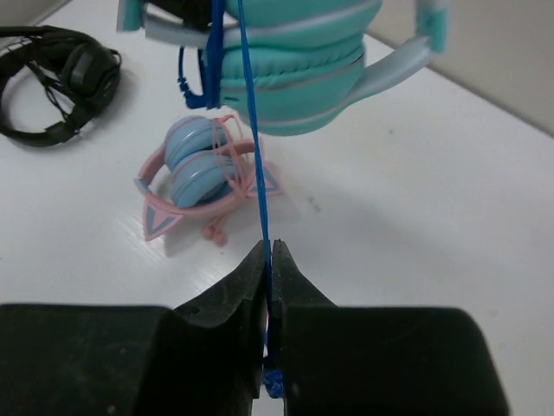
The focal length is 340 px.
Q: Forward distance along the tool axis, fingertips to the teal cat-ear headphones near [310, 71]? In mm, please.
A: 75
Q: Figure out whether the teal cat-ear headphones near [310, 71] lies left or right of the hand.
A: right
